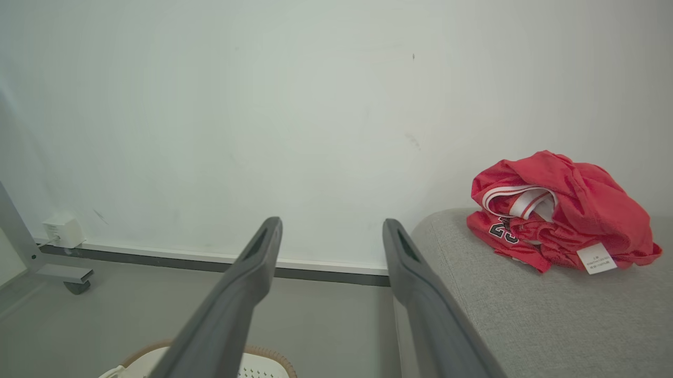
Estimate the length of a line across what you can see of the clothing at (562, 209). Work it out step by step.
Physical size ≈ 13.5 cm
Opposite edges: (560, 154), (566, 266)
Size in the image = √((566 - 560)² + (266 - 154)²) = 112 px
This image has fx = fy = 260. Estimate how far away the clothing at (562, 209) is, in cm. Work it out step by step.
Distance = focal length × physical size / size in the image = 260 × 13.5 / 112 = 31.3 cm
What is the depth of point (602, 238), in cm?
26.4
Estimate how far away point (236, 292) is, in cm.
7.4
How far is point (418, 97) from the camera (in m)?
0.521
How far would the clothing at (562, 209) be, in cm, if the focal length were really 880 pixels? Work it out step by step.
Distance = focal length × physical size / size in the image = 880 × 13.5 / 112 = 106.1 cm
